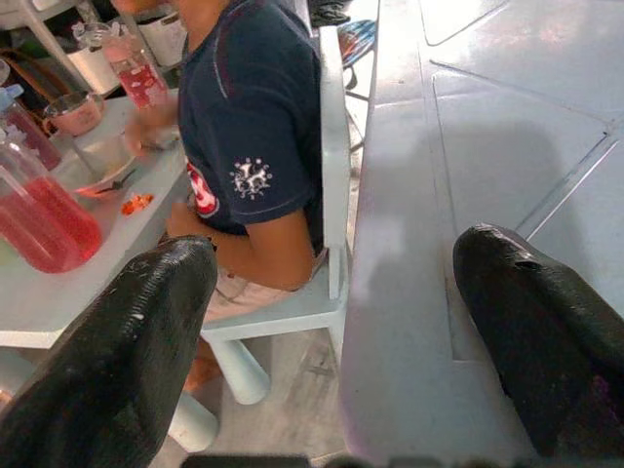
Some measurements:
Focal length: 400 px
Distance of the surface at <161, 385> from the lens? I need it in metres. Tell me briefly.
Depth: 0.071m.
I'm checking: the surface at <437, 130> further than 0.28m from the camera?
no
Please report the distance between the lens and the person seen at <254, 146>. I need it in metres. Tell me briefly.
Maybe 0.413m.
